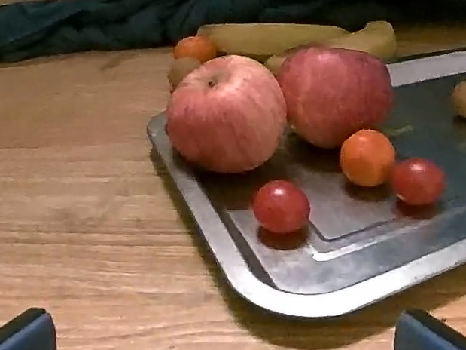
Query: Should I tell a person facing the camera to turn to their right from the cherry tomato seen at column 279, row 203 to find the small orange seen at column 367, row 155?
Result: No.
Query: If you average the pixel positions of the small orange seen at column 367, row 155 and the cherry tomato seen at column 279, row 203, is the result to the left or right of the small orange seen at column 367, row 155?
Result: Left.
